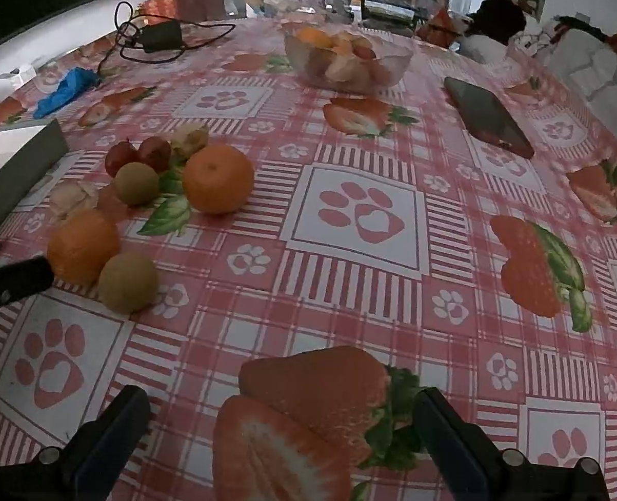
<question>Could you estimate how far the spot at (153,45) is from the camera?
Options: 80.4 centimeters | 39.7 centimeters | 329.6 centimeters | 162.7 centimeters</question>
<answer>39.7 centimeters</answer>
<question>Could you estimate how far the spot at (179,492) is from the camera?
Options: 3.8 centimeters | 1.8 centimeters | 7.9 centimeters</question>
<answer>7.9 centimeters</answer>
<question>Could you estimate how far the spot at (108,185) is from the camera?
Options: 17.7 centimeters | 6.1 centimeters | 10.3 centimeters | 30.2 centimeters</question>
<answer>17.7 centimeters</answer>
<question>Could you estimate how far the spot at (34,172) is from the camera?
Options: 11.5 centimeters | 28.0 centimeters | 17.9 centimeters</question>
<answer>17.9 centimeters</answer>
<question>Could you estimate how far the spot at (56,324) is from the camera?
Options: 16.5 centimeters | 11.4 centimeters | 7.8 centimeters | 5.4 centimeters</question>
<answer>11.4 centimeters</answer>
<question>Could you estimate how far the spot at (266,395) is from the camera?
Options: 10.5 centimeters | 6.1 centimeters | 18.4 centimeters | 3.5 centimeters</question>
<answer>10.5 centimeters</answer>
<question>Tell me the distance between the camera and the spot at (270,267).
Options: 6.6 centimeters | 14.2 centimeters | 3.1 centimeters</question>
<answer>14.2 centimeters</answer>
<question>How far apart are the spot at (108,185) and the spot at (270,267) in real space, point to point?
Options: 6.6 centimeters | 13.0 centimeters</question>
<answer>13.0 centimeters</answer>
